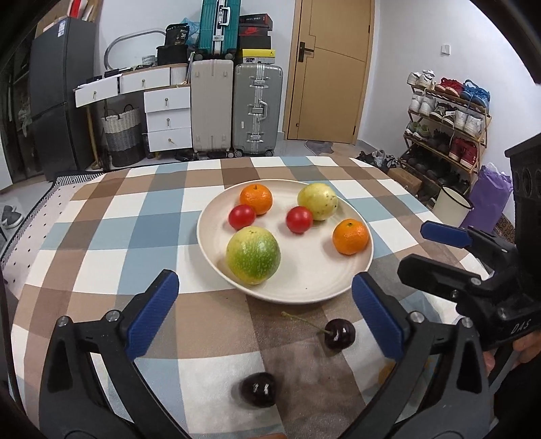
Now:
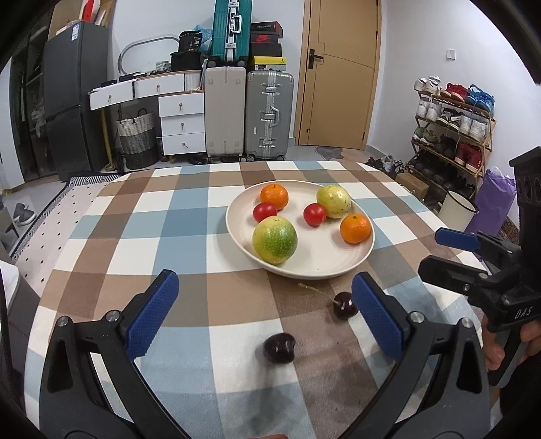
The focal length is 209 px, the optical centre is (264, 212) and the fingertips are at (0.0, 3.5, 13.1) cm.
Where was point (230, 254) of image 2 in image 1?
[203, 270]
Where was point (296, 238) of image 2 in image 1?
[278, 253]
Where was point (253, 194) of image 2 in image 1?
[231, 196]
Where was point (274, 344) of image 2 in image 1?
[253, 386]
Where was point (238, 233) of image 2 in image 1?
[212, 244]
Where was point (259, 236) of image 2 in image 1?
[232, 253]
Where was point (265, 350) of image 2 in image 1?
[243, 392]
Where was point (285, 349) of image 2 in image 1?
[264, 393]
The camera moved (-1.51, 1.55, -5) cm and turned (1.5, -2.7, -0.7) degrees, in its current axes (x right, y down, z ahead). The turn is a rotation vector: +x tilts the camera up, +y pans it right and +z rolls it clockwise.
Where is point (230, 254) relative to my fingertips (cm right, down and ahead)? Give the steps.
In image 1: (203, 270)
Lens distortion: too large to triangulate
Depth ≈ 28.7 cm
Right of the camera ≈ -4.8 cm
Down from the camera ≈ 6.0 cm
Offset = (right, down, depth) - fingertips = (-4.8, 6.0, 28.7) - (0.0, 3.5, 13.1) = (-4.8, 2.5, 15.6) cm
Between the fingers? no
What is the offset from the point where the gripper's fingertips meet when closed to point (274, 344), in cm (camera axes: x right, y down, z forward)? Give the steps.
In image 1: (253, 386)
Lens distortion: too large to triangulate
Depth ≈ 16.1 cm
Right of the camera ≈ 0.9 cm
Down from the camera ≈ 12.0 cm
Offset = (right, down, depth) - fingertips = (0.9, 12.0, 16.1) - (0.0, 3.5, 13.1) = (0.9, 8.5, 3.0) cm
Between the fingers? no
